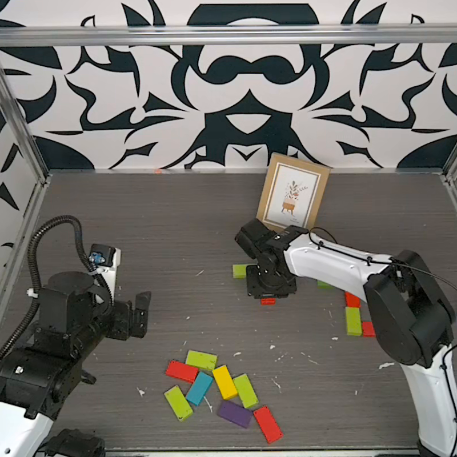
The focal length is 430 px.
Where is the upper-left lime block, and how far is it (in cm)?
(209, 361), 88.0 cm
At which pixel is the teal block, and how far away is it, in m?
(201, 385), 0.853 m
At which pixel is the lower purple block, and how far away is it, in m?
(228, 411), 0.831 m
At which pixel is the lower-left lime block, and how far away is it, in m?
(176, 398), 0.836 m
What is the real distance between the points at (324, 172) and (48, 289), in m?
0.680
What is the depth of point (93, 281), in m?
0.566
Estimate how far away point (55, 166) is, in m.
1.270
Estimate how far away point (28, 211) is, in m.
1.209
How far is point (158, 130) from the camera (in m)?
1.167
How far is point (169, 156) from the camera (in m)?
1.236
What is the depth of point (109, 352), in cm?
90.3
